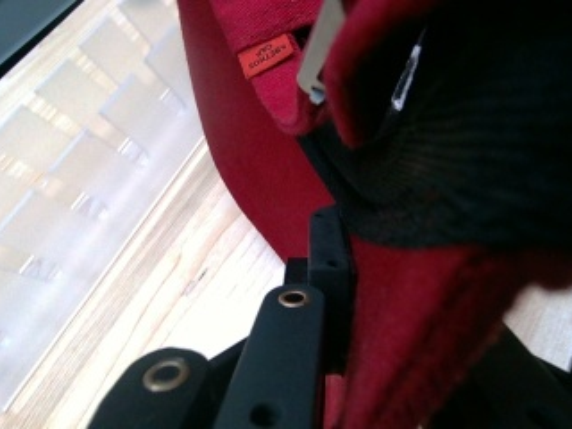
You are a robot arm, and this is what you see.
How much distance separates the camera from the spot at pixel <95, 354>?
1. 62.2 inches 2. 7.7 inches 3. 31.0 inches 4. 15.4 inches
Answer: 2
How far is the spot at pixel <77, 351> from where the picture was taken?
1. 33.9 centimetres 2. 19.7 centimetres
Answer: 2
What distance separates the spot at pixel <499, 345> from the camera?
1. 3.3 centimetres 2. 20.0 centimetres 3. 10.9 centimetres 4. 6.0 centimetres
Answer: 4
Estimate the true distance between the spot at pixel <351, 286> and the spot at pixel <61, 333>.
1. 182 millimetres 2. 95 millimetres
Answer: 1
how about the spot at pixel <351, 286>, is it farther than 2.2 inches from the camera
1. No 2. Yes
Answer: 2
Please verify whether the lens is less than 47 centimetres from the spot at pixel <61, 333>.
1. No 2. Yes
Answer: 2
